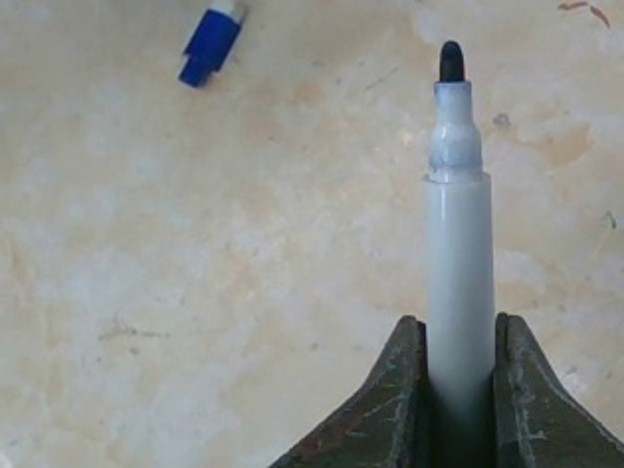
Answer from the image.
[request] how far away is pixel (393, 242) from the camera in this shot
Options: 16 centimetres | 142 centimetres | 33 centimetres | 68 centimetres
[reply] 33 centimetres
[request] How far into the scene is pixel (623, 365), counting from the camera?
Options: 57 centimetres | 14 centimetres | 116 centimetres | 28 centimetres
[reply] 28 centimetres
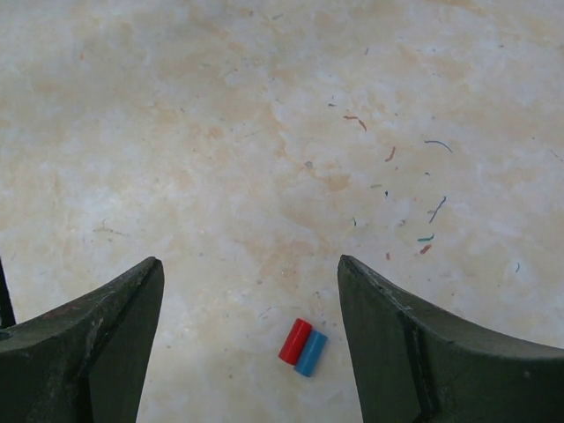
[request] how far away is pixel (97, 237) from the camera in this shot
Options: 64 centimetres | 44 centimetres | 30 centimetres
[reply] 30 centimetres
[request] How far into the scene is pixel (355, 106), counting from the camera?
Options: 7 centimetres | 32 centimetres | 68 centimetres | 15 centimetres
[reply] 32 centimetres
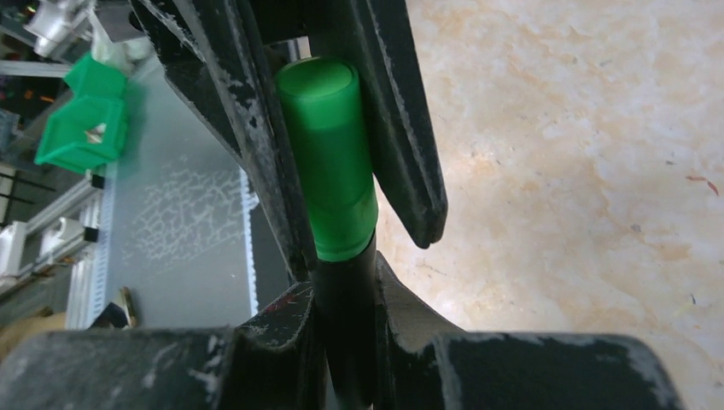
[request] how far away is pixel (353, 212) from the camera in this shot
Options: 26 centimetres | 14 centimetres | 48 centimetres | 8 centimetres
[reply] 8 centimetres
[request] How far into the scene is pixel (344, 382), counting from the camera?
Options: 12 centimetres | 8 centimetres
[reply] 12 centimetres
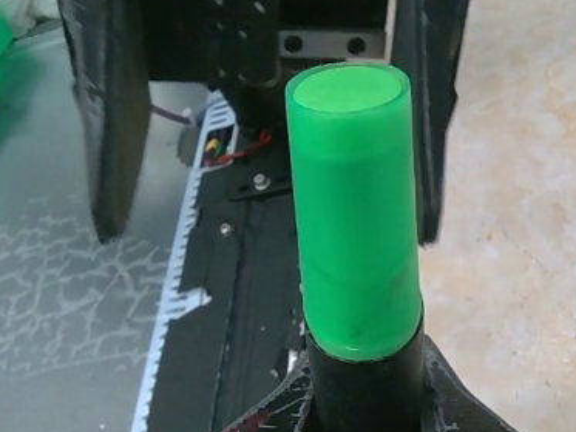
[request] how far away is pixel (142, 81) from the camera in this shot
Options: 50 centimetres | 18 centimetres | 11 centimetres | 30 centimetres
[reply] 18 centimetres
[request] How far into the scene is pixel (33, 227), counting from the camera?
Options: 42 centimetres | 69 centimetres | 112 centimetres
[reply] 69 centimetres
